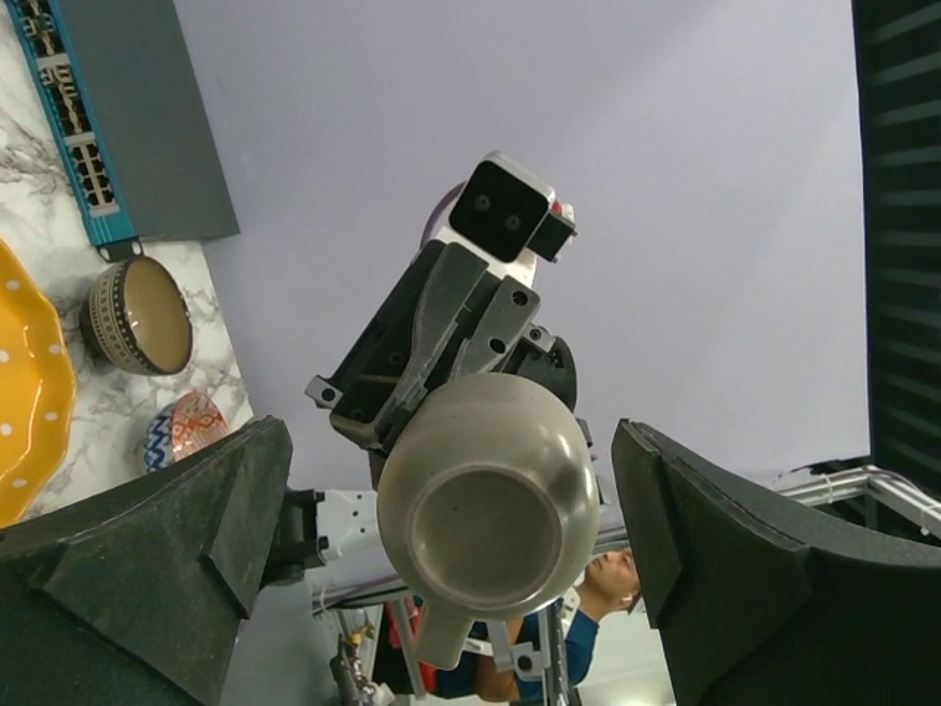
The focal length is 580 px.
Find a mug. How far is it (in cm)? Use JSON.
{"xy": [488, 508], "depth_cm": 14.3}
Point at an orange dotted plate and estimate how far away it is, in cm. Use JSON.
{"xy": [37, 375], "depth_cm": 37.2}
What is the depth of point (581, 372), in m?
0.889
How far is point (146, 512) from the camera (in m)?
0.086
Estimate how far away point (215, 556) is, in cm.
10.7
